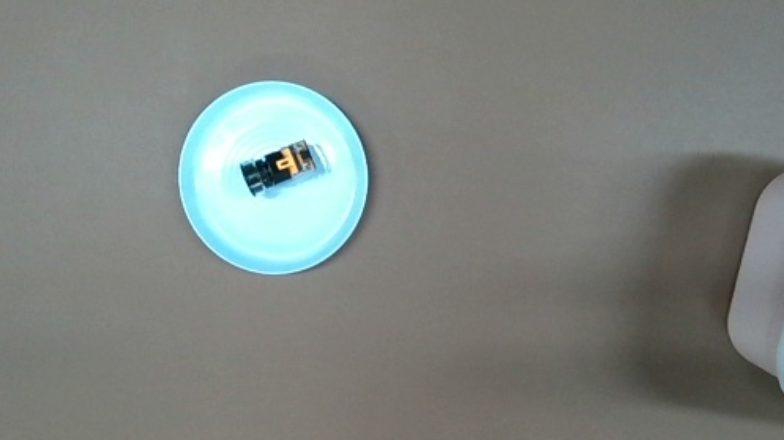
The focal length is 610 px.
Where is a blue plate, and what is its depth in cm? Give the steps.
Position in the image: (286, 229)
Edges: (272, 82), (272, 273)
Size in pixels = 273 - 82 = 191 px
Actual size ≈ 18.4 cm
Depth = focal length * actual size / size in pixels = 610 * 18.4 / 191 = 58.8 cm
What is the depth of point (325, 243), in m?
0.606
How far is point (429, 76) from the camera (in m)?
0.590
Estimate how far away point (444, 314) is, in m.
0.623
